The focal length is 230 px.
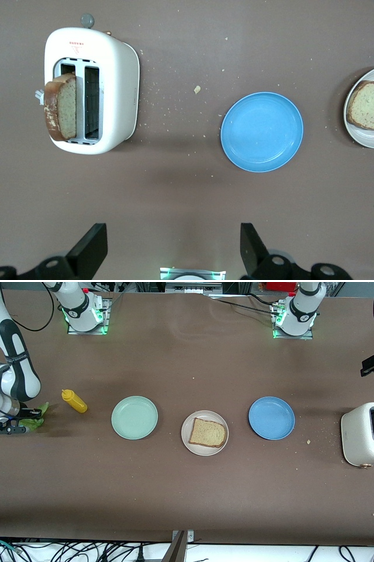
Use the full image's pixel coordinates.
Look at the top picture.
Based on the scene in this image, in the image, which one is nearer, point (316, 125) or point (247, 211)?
point (316, 125)

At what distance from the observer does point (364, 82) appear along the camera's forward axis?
20.12 inches

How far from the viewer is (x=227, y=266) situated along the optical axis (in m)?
0.670

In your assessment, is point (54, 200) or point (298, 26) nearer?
point (298, 26)

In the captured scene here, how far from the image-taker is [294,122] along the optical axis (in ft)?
1.796

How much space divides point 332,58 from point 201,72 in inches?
12.02

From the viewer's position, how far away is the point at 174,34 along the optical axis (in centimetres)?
51.5

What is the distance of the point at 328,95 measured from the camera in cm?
54.1

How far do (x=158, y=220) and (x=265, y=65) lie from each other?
0.492 meters

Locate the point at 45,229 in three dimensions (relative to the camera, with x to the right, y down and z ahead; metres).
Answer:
(-0.414, 0.251, 0.650)

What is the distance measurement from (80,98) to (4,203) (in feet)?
1.552

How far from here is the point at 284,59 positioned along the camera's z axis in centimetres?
52.3

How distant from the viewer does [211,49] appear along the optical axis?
521mm

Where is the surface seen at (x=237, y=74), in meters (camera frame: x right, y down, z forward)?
(0.115, -0.161, 0.534)

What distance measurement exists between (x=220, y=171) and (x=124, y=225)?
31.2 cm

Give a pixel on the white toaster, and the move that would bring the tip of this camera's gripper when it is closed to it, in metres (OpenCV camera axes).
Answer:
(117, 87), offset (-0.117, -0.160, 0.237)

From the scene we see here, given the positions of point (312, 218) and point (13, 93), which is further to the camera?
point (312, 218)

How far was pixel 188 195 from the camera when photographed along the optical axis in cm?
61.4
